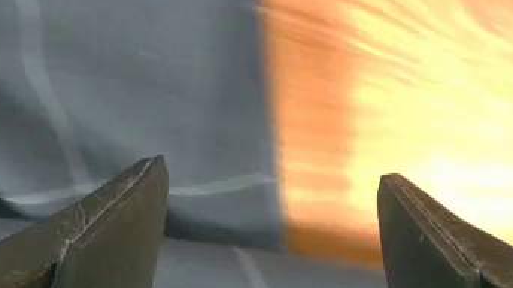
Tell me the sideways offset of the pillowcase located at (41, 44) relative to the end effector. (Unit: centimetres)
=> 8.0 left
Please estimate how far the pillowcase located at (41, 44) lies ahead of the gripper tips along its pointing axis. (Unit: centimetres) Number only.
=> 6.1
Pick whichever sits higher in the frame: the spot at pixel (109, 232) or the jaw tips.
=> the jaw tips
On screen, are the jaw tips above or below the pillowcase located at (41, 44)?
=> below
